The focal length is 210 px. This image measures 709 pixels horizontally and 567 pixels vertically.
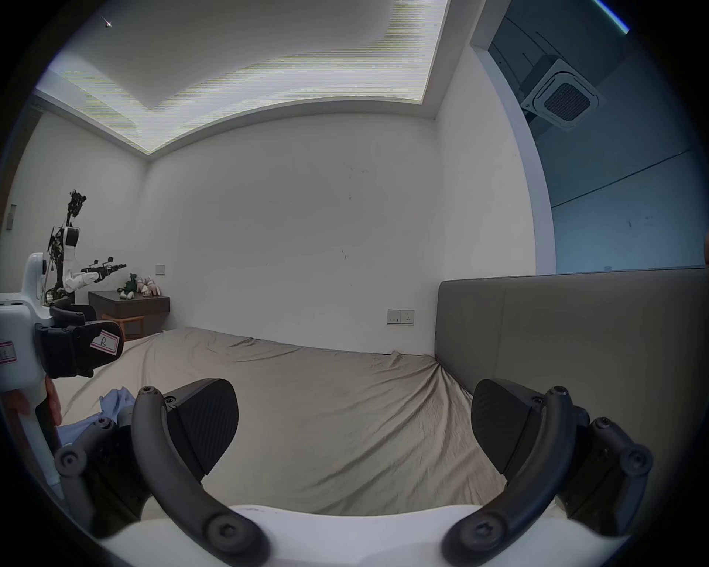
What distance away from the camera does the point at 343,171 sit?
1391 millimetres

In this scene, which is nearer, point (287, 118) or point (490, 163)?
point (490, 163)

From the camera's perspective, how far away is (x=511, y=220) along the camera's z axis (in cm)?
62.5

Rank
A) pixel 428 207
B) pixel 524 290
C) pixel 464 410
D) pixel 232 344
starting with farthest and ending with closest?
pixel 428 207
pixel 232 344
pixel 464 410
pixel 524 290

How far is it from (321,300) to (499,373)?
111.6 centimetres

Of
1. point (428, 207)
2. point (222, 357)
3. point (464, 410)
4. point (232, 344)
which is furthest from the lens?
point (428, 207)

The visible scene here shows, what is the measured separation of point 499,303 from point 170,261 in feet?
7.874

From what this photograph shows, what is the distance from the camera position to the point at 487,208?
79.9 centimetres

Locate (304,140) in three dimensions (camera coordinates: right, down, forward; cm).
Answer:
(-40.3, -115.7, 140.9)

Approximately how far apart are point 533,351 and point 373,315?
103.4cm

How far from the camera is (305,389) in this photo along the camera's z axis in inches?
31.85

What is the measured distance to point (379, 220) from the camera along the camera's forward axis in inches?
54.15

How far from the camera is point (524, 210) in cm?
54.4

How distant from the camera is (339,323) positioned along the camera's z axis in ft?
4.561

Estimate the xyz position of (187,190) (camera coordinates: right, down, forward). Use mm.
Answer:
(-1604, -901, 1466)

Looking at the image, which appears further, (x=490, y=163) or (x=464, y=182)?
(x=464, y=182)

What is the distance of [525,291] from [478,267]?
1.495 ft

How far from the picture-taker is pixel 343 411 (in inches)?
26.43

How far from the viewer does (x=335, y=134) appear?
139.7 cm

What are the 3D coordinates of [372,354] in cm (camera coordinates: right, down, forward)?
(12.1, 46.7, 132.8)

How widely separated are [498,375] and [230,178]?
7.014ft

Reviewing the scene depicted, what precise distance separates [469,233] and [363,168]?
0.882 metres
